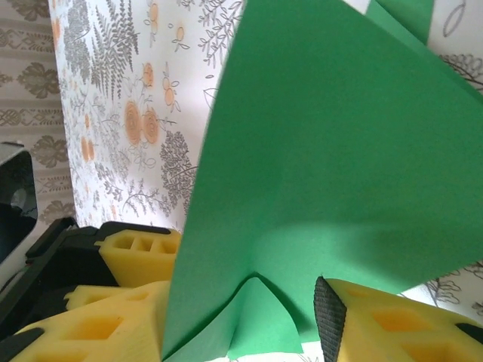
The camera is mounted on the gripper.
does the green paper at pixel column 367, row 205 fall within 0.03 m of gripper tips No.
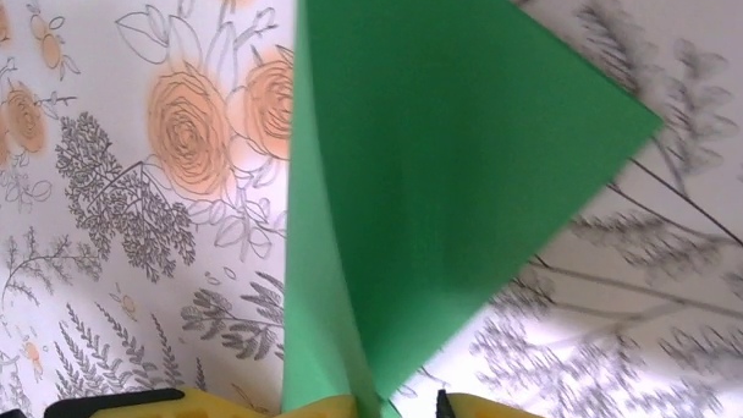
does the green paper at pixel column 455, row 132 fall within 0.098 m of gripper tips Yes.
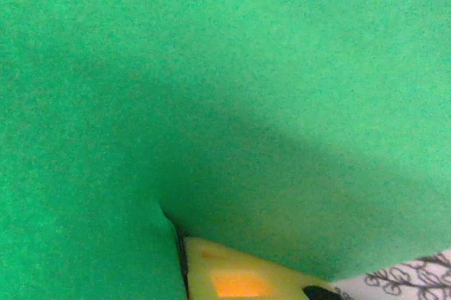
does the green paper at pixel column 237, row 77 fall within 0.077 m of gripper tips Yes.
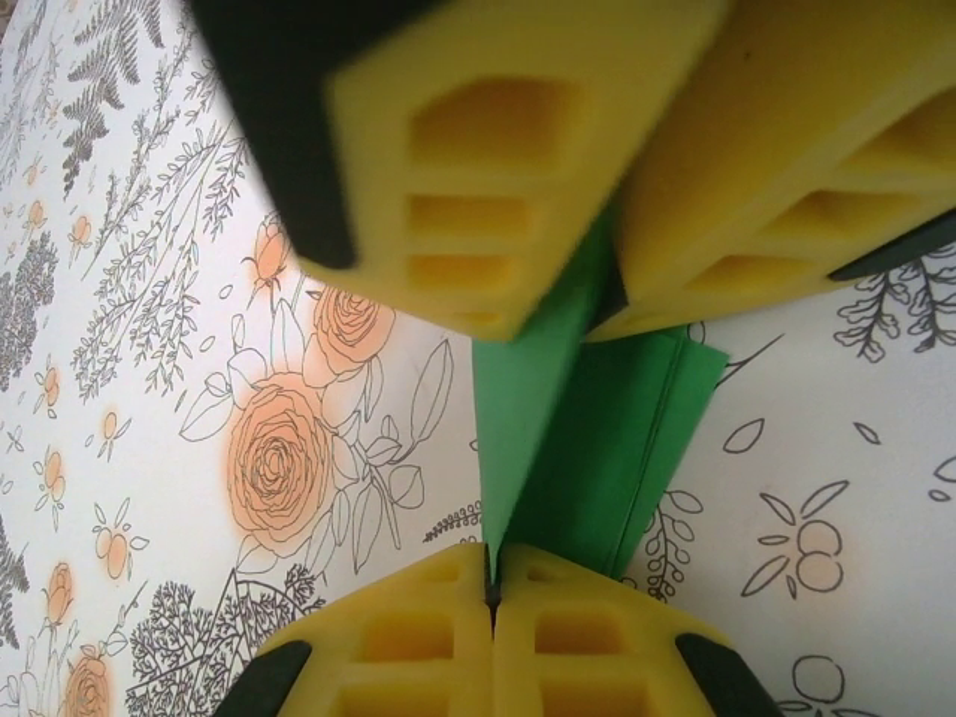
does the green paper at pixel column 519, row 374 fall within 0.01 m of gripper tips No.
